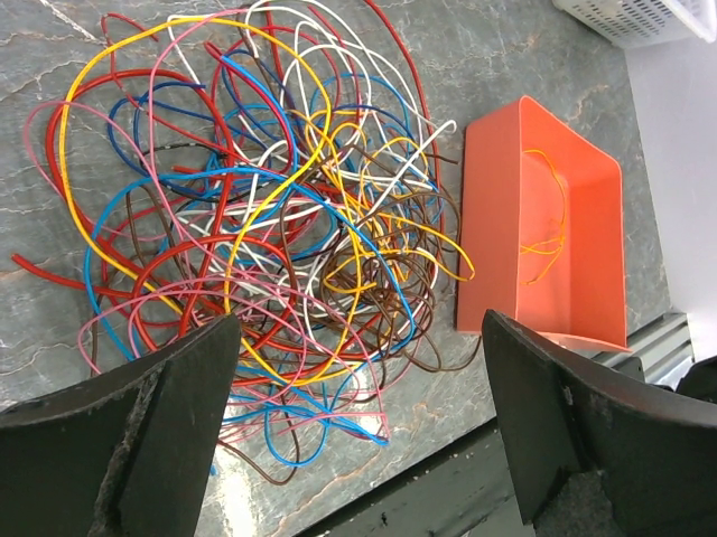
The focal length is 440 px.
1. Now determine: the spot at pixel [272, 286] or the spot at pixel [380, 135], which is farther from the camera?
The spot at pixel [380, 135].
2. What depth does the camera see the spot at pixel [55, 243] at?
Roughly 20.8 cm.
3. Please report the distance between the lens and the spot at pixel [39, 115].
Roughly 21.0 cm.
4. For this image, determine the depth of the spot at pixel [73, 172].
Roughly 21.6 cm.
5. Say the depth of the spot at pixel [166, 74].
Roughly 22.9 cm.
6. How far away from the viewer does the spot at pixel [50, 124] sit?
Roughly 20.9 cm.
